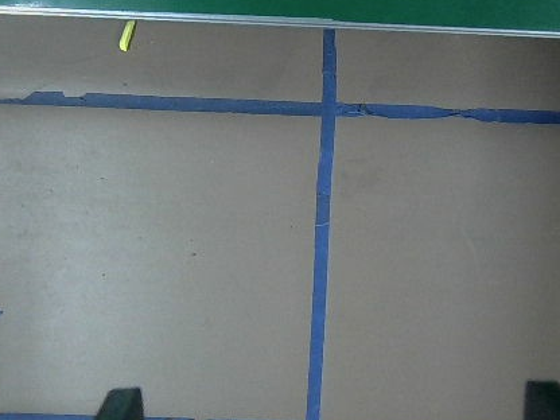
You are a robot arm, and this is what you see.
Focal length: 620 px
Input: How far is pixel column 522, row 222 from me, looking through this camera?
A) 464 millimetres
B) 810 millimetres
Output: A) 464 millimetres
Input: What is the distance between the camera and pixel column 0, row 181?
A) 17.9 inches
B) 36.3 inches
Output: A) 17.9 inches
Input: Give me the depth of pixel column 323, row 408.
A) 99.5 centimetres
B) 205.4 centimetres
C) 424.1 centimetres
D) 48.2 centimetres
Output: D) 48.2 centimetres
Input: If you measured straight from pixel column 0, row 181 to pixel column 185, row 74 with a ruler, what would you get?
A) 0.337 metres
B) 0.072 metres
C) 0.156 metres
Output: C) 0.156 metres
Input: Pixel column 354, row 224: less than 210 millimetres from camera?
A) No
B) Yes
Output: A) No
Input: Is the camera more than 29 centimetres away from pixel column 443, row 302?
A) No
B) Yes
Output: B) Yes
